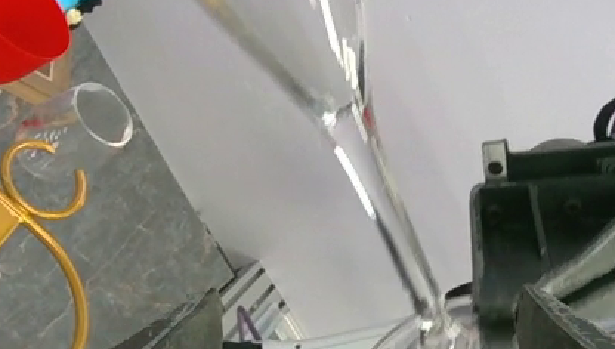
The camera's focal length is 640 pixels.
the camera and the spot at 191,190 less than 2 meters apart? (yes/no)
Yes.
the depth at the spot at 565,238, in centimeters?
Approx. 22.8 centimeters.
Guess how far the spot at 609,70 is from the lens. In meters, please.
Approx. 0.704 meters.
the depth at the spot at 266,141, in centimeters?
Approx. 88.9 centimeters.
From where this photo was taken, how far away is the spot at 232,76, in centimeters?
Approx. 87.9 centimeters.
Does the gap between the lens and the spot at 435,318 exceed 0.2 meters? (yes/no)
No.
